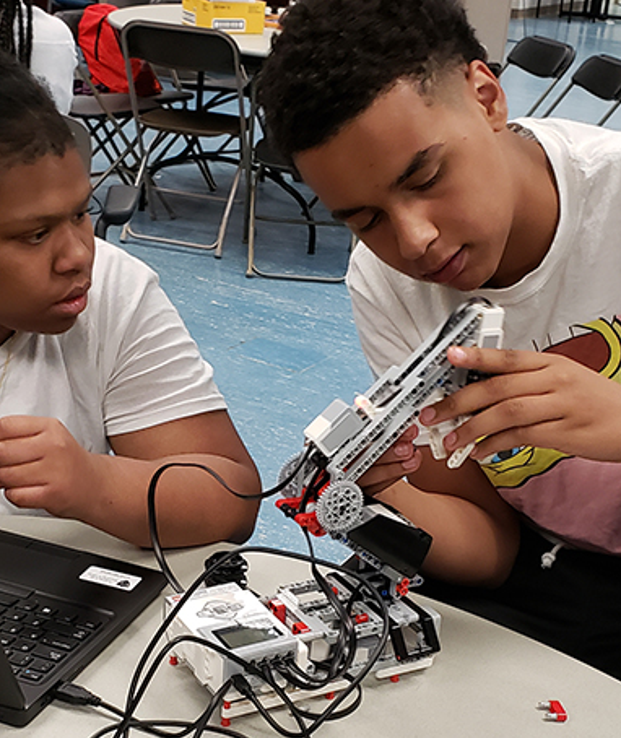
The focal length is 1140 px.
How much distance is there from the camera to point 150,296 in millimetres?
1310

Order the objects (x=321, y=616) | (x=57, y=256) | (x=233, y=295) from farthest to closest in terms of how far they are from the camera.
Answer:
(x=233, y=295) > (x=57, y=256) > (x=321, y=616)

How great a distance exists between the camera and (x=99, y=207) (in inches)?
130

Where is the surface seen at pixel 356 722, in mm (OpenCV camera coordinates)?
(38, 290, 925)

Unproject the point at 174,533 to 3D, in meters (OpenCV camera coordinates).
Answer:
(-0.14, 0.17, 1.16)

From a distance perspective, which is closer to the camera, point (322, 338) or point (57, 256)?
point (57, 256)

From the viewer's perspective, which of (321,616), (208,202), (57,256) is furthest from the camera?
(208,202)

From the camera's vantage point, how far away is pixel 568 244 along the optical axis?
130cm

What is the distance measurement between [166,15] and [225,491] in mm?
4079

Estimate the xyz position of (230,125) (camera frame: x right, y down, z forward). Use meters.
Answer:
(-0.32, -0.94, 4.51)

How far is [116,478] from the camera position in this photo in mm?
1139

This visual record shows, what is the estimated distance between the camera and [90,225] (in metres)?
1.25

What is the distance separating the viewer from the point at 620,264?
129cm

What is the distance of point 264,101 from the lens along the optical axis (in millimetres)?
1188

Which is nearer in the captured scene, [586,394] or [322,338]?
[586,394]

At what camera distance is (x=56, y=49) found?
3.35m

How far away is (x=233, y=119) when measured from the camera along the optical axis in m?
4.55

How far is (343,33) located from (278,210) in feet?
13.7

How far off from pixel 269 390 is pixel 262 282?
107 cm

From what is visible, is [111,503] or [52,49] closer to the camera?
[111,503]

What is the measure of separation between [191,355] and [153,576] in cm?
31

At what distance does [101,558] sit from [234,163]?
4479 millimetres

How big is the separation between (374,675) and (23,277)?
0.55 m
